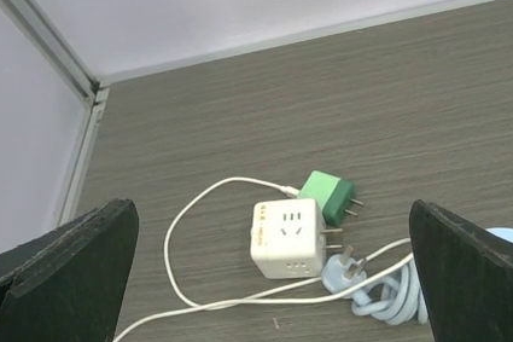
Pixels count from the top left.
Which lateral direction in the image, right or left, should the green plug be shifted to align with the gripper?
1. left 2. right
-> 1
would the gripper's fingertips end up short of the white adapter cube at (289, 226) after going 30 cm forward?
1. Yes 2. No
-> 2
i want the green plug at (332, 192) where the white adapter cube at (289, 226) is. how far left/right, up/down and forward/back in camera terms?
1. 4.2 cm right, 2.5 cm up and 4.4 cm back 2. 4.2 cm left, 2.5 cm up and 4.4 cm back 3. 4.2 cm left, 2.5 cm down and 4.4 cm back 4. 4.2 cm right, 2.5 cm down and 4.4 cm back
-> 3
